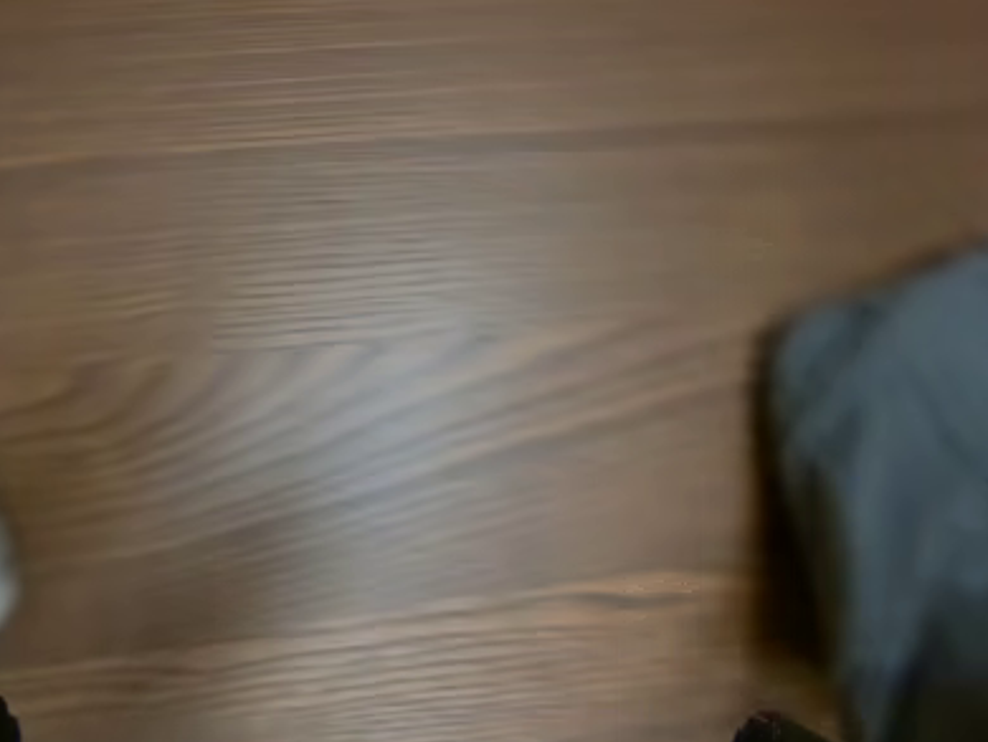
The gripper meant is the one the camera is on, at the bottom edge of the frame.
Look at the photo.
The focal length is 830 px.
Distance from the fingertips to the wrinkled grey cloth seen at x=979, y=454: 39cm.
